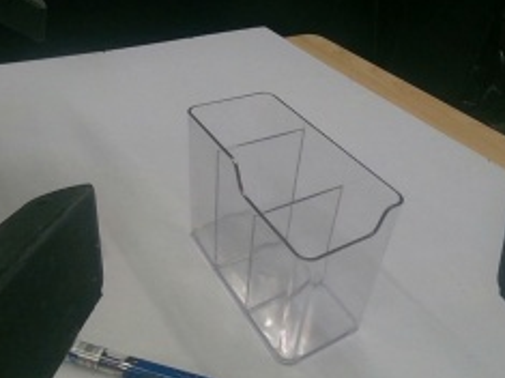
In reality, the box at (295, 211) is 15cm wide.
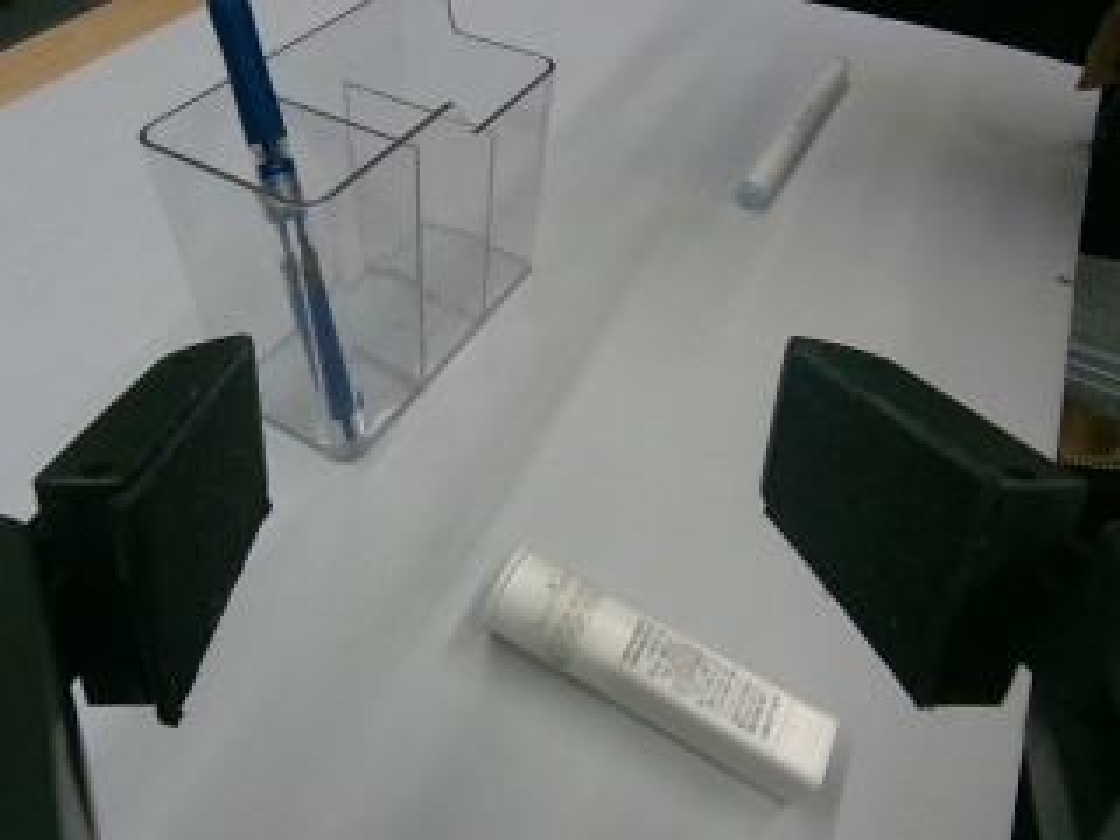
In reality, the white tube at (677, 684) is 2cm wide.
